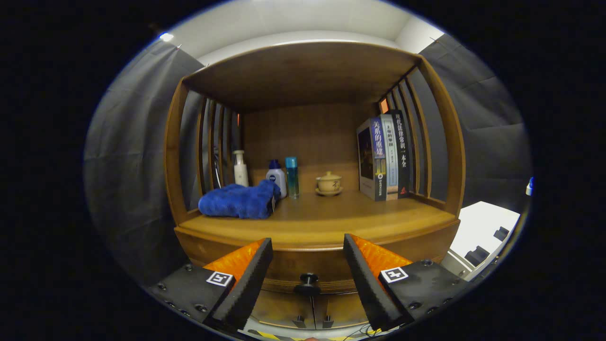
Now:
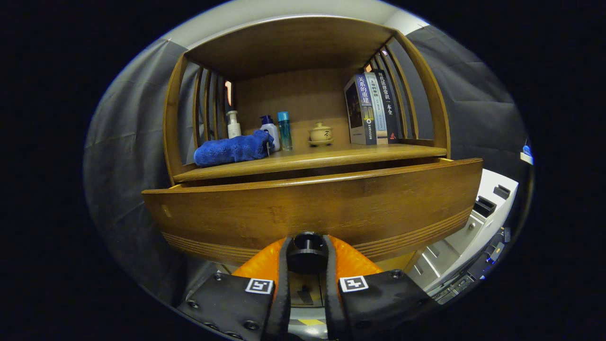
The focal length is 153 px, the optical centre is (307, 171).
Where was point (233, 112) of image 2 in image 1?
[239, 152]
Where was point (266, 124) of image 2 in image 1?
[273, 170]
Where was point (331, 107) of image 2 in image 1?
[342, 150]
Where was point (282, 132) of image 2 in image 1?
[290, 179]
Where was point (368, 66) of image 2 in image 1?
[384, 101]
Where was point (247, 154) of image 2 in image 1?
[252, 214]
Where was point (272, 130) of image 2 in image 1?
[279, 176]
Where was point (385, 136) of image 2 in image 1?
[395, 191]
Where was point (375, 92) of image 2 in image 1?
[390, 141]
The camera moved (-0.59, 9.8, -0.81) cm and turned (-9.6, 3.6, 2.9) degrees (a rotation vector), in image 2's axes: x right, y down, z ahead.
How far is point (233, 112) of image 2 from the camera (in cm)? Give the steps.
Match in image 1: (239, 152)
Lens distortion: too large to triangulate
Estimated depth: about 46.4 cm
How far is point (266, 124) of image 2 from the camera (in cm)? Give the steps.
Match in image 1: (273, 170)
Lens distortion: too large to triangulate
Estimated depth: about 49.3 cm
